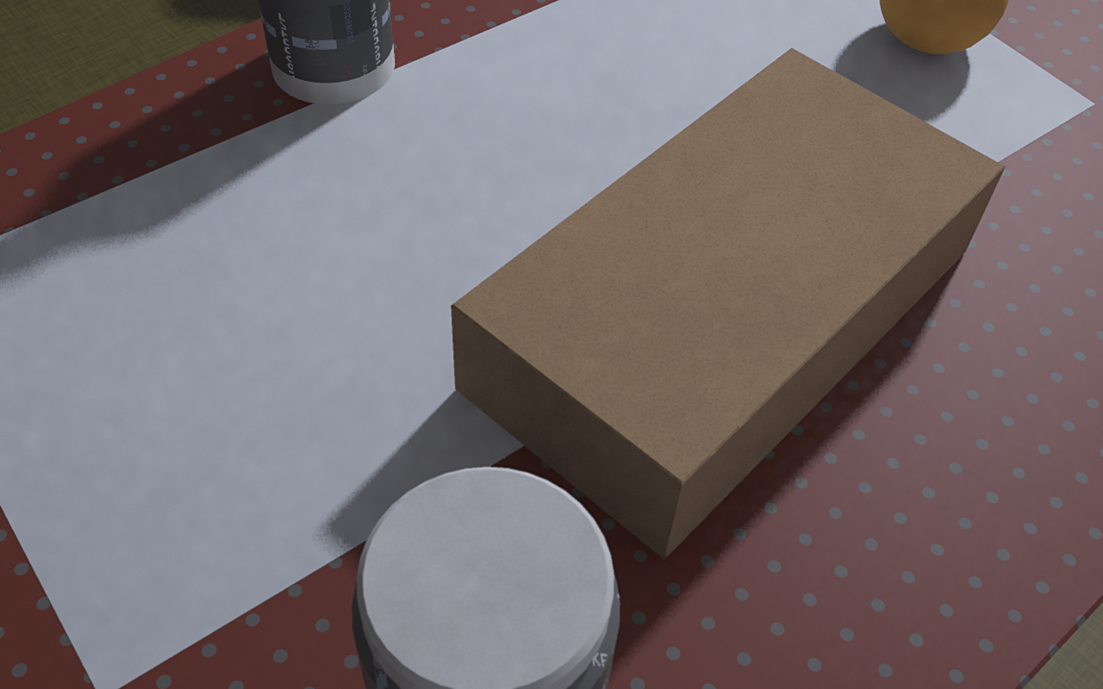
how far apart the jar at (486, 588) and pixel (874, 85)
No need to be exact.

45 cm

Tell me the distance from the camera to the jar at (486, 588). No need to be exact.

33 cm

How far away from the viewer does pixel (817, 515) sit? No need to be exact.

50 cm

what depth is the box at (718, 292) at
No need to be exact.

49 cm

Figure out the depth difference between pixel (697, 112) and the closer pixel (204, 465)
No need to be exact.

15 cm

